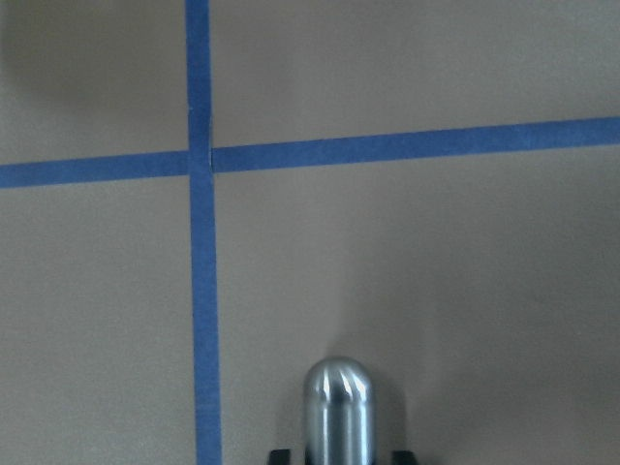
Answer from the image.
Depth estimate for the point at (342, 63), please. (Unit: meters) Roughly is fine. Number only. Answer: 0.17
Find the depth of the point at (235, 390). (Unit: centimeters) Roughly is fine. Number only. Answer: 17
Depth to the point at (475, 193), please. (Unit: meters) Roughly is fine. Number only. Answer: 0.16
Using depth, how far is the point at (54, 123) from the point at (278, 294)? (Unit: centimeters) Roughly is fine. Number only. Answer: 12
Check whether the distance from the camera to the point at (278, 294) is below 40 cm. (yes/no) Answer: Yes
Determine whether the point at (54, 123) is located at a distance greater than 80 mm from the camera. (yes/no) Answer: Yes
